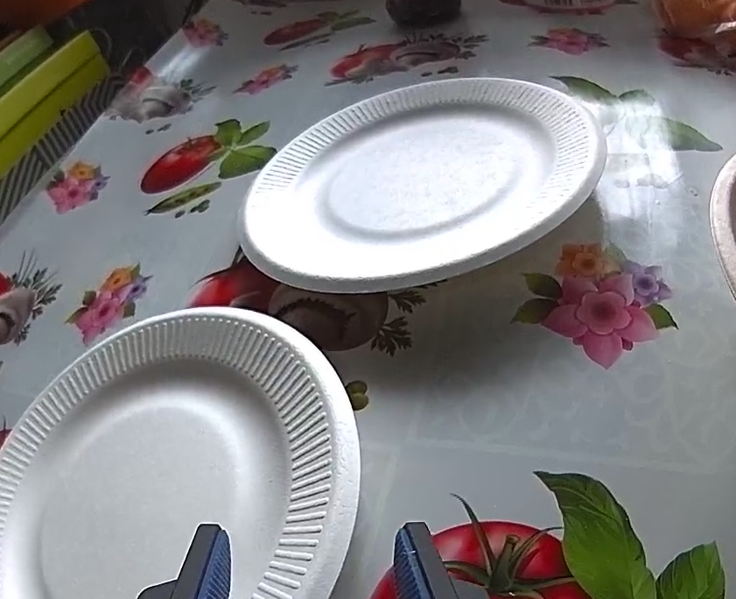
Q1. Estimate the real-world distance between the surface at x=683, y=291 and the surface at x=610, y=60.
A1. 20.8 cm

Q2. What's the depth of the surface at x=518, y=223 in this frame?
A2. 19.1 cm

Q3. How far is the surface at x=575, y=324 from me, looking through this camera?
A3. 17.9 cm

